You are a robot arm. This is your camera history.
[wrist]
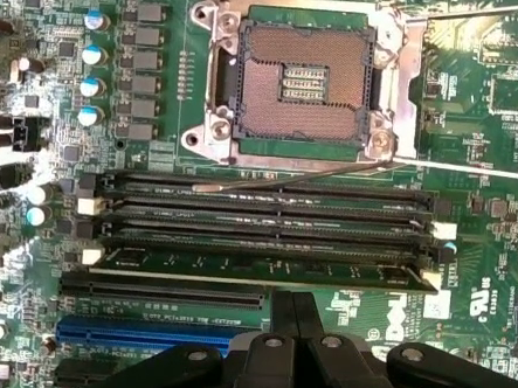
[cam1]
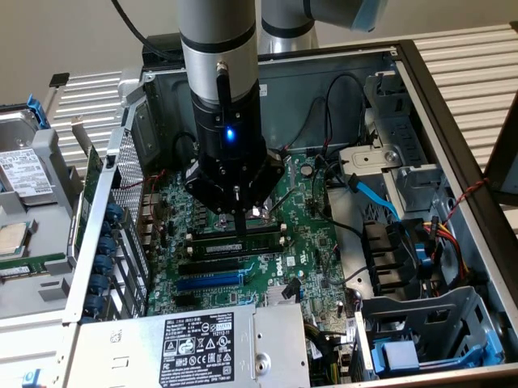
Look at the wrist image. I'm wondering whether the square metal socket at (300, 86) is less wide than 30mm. no
